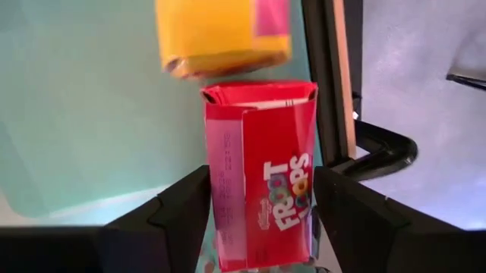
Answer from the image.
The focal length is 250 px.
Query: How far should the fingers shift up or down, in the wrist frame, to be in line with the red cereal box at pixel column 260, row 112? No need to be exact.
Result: Up by 3 cm
